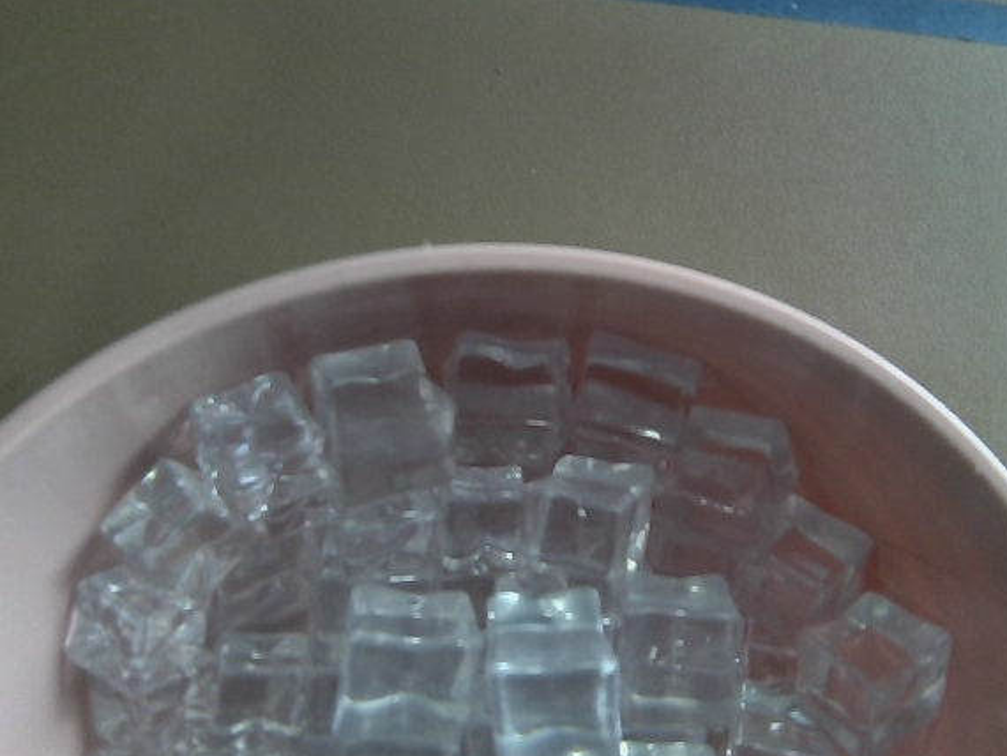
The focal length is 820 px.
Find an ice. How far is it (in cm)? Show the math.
Pixel: (873, 663)
Opposite edges: (811, 716), (937, 625)
Size in pixels = sqrt((937 - 811)^2 + (716 - 625)^2) = 155 px
Real size: about 3.1 cm
Depth = focal length * real size / size in pixels = 820 * 3.1 / 155 = 16.4 cm
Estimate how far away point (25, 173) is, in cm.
19.2
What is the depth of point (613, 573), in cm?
16.2
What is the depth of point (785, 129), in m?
0.208
